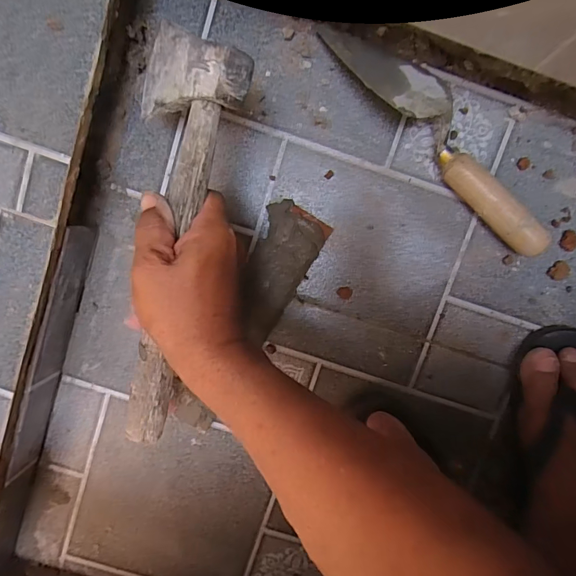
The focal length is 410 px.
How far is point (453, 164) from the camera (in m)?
0.341
